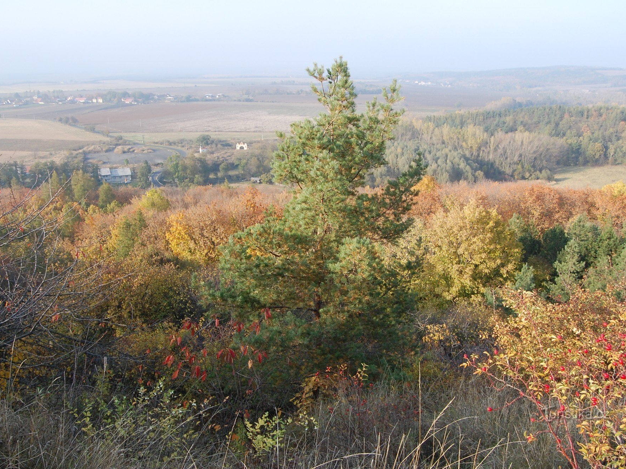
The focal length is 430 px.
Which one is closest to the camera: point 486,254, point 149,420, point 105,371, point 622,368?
point 622,368

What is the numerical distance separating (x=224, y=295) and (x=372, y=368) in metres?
3.38

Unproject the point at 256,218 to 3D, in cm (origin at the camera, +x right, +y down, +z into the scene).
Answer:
(-366, -102, 2791)

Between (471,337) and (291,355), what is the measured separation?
8.03 metres

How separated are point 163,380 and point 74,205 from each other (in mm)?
3717

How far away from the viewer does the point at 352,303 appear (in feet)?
28.0

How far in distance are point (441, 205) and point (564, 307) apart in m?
30.0

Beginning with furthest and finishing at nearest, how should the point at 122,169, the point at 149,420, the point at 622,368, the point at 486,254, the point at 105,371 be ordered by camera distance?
the point at 122,169
the point at 486,254
the point at 105,371
the point at 149,420
the point at 622,368

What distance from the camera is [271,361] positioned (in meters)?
7.41

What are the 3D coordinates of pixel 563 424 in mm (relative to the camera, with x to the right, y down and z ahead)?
(1909, 1446, 3210)

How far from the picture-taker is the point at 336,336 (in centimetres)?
848

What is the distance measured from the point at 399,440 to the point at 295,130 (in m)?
7.21

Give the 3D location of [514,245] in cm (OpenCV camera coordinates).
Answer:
(1134, 59, 2374)

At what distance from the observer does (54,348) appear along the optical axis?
503 centimetres

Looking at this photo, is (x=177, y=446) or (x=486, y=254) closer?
(x=177, y=446)

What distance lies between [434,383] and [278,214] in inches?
279

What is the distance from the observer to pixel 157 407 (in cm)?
497

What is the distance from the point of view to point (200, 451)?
3.79 metres

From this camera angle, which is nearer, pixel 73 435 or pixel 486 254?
pixel 73 435

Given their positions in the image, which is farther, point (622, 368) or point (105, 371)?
point (105, 371)

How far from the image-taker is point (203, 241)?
2476cm

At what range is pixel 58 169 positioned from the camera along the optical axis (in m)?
54.6

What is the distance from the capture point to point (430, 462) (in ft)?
12.0
